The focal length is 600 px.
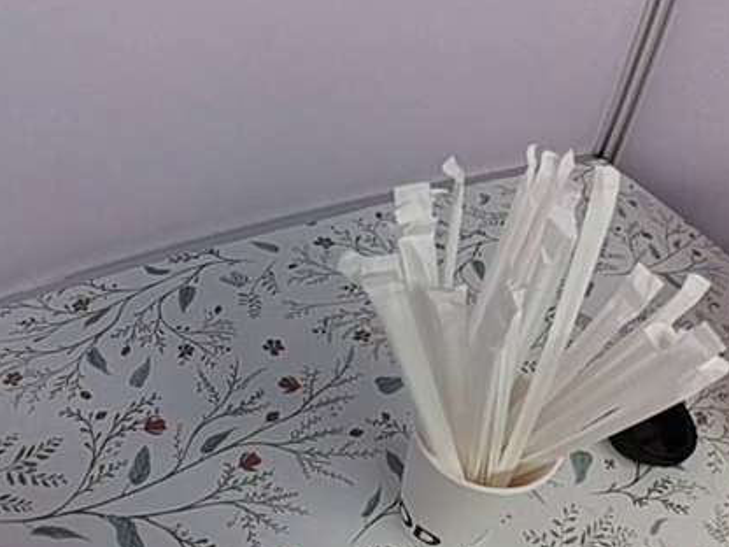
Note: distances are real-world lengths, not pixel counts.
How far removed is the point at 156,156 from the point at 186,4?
13.8 centimetres

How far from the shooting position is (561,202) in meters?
0.267

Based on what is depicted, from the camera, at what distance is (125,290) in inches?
19.51

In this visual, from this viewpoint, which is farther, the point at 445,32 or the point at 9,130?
the point at 445,32

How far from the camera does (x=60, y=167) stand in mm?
452

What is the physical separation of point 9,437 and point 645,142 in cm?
88.7

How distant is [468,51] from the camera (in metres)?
0.623

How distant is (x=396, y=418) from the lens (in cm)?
43.6

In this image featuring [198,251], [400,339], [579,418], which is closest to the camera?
[400,339]

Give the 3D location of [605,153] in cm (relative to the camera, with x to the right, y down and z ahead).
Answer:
(37.7, -19.3, 87.7)

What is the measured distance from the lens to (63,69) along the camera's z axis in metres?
0.405

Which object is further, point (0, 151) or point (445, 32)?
point (445, 32)

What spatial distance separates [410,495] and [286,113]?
371 millimetres

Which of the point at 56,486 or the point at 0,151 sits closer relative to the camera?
the point at 56,486

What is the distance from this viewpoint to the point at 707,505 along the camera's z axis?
1.317 ft

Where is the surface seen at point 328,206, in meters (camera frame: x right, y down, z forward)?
(-0.039, -0.074, 0.654)

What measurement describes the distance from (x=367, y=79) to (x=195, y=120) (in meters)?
0.178

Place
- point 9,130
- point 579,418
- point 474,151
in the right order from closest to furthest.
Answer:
point 579,418 < point 9,130 < point 474,151

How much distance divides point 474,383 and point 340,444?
194 mm

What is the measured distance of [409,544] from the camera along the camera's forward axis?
1.177ft

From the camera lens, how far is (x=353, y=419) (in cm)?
42.9

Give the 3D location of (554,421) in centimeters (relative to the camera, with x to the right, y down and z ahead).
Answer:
(9.7, 7.5, 28.7)

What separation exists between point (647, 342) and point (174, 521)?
297 mm
